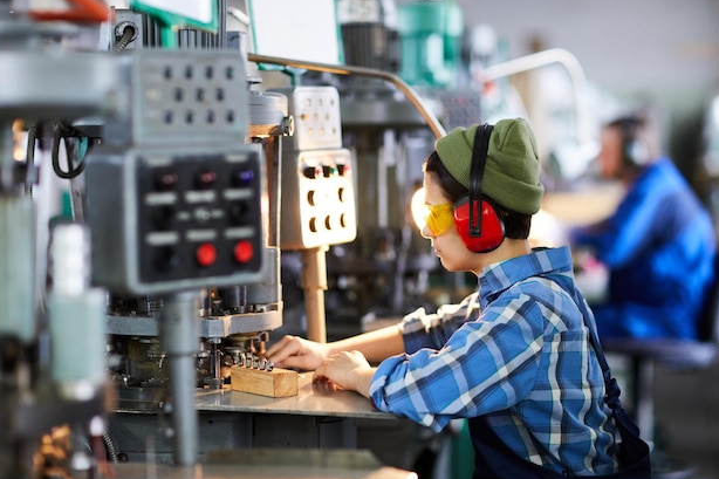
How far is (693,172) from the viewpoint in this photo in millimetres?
10608

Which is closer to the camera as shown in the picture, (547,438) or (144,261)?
(144,261)

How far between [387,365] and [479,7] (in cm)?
899

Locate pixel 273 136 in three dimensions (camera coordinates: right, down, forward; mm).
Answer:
(-170, -203, 2330)

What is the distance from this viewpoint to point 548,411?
208 centimetres

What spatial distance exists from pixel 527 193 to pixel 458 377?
14.9 inches

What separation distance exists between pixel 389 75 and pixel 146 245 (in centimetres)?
125

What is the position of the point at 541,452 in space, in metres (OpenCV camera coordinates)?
(0.33, 0.38, 2.12)

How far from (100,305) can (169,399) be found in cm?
35

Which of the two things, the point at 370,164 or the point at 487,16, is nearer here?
the point at 370,164

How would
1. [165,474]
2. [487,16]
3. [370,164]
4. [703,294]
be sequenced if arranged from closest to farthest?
[165,474]
[370,164]
[703,294]
[487,16]

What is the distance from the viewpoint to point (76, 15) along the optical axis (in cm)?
150

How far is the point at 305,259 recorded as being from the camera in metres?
2.62

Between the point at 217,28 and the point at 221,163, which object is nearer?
the point at 221,163

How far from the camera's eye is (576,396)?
2100mm

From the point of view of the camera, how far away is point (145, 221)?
152cm

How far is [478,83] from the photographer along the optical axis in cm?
479

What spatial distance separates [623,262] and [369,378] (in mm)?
3165

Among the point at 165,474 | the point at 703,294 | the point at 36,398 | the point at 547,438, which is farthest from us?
the point at 703,294

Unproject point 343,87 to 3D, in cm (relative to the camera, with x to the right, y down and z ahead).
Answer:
(-5, -46, 357)

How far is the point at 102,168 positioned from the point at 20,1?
672 millimetres

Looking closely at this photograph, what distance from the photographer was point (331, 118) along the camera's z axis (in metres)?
2.46

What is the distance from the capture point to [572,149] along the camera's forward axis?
511cm
